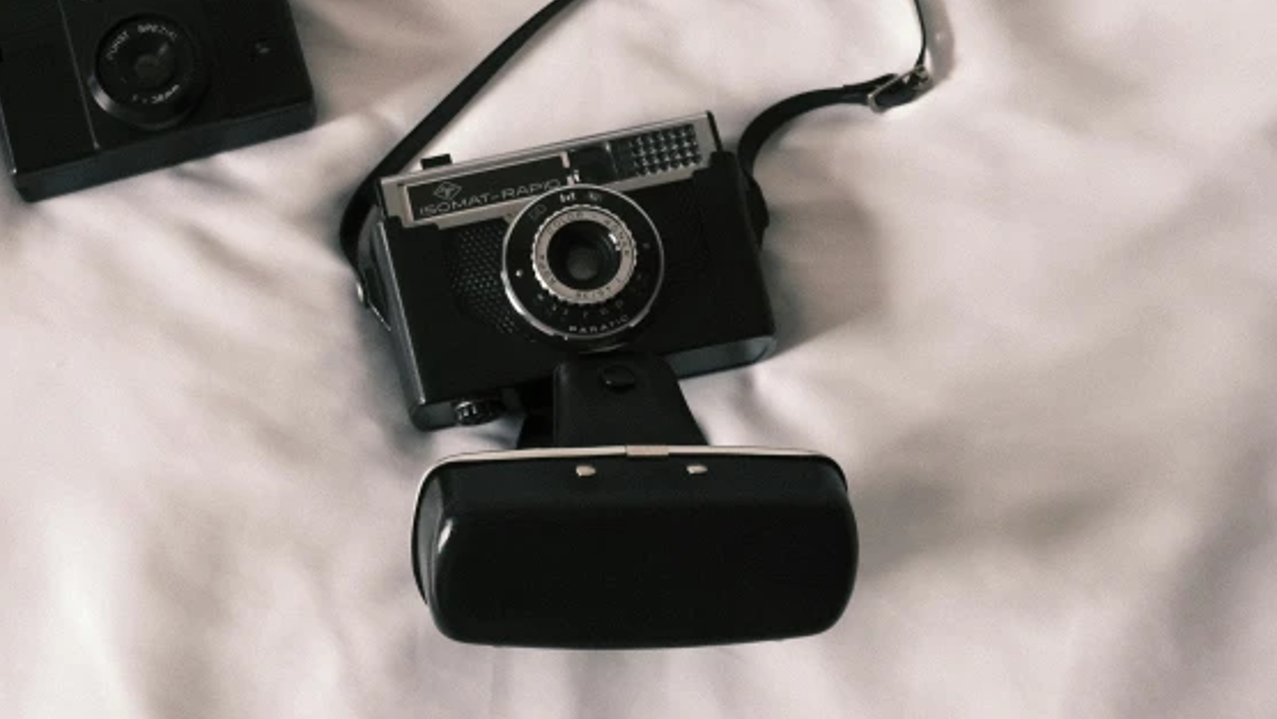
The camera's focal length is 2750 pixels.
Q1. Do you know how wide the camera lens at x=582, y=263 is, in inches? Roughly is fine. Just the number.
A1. 2

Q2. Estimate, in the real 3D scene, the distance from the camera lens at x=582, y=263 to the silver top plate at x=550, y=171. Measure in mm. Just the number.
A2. 31

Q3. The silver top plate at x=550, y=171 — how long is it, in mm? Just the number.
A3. 108

